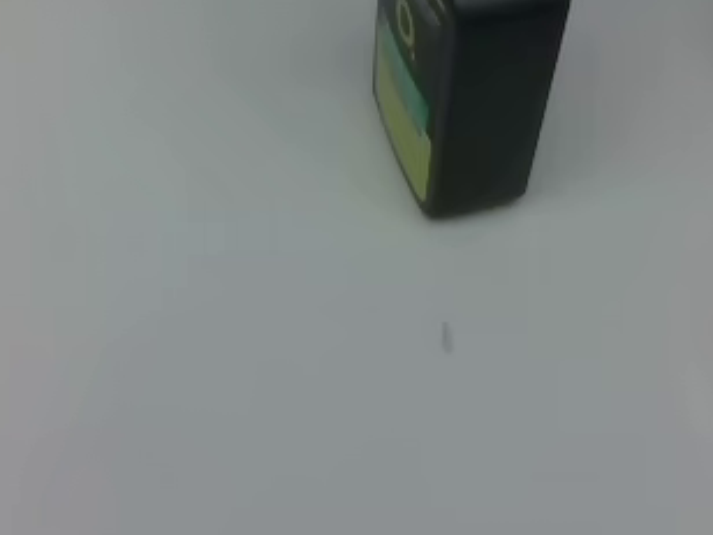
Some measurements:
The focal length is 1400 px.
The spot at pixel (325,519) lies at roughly 38 cm from the camera.
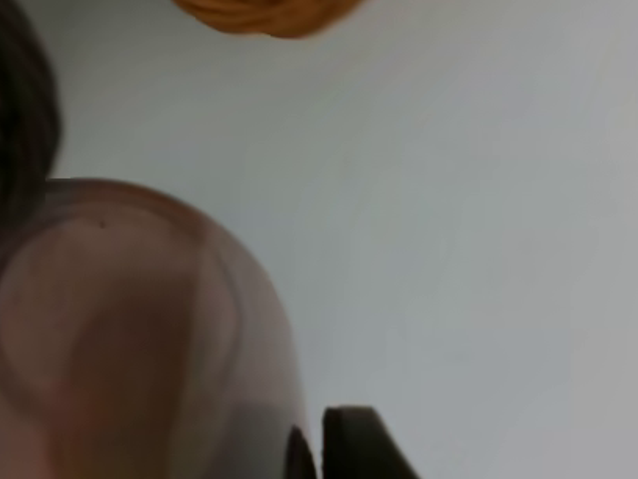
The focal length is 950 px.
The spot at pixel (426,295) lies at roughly 28 cm from the camera.
